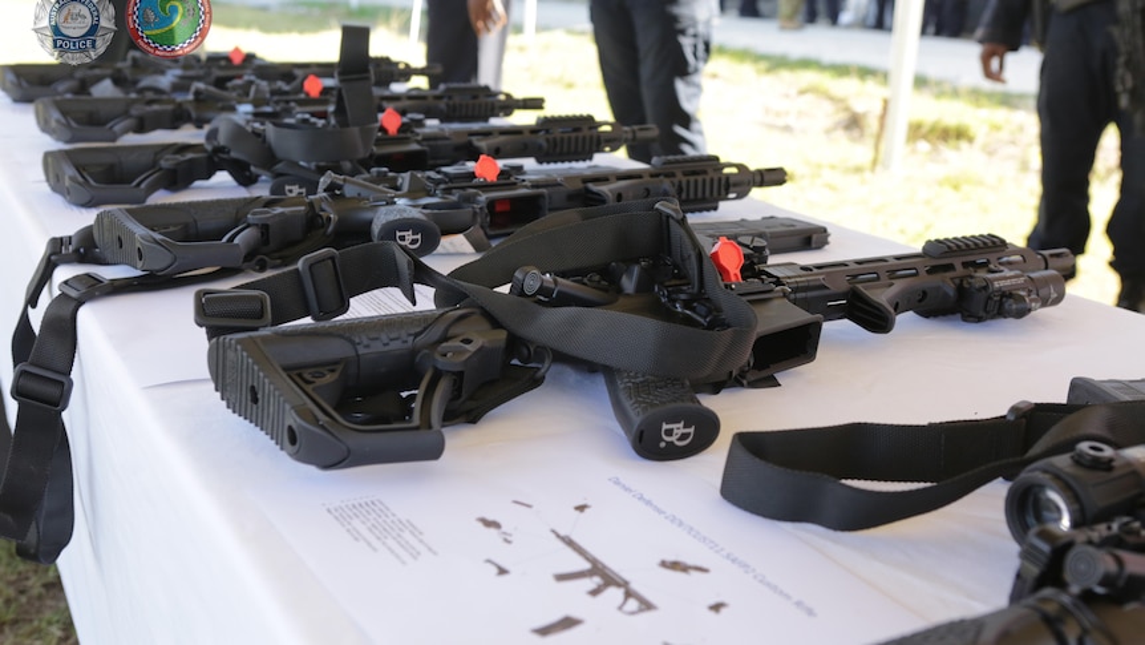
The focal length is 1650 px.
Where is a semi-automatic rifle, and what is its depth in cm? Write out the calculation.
Position in the image: (642, 295)
Endpoints: (217, 382), (1067, 269)
Apparent size = √((1067 - 217)² + (382 - 269)²) = 857 px
Actual size ≈ 67.5 cm
Depth = focal length · actual size / apparent size = 1650 · 67.5 / 857 = 130.0 cm
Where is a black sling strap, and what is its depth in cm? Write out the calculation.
Position in the image: (514, 311)
Endpoints: (199, 291), (753, 311)
Apparent size = √((753 - 199)² + (311 - 291)²) = 554 px
Actual size ≈ 42.6 cm
Depth = focal length · actual size / apparent size = 1650 · 42.6 / 554 = 126.9 cm
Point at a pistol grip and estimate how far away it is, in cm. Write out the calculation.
Position in the image: (660, 415)
Endpoints: (605, 381), (711, 444)
Apparent size = √((711 - 605)² + (444 - 381)²) = 123 px
Actual size ≈ 8.7 cm
Depth = focal length · actual size / apparent size = 1650 · 8.7 / 123 = 116.7 cm
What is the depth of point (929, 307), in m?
1.45
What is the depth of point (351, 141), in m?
1.81
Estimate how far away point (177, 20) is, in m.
1.80
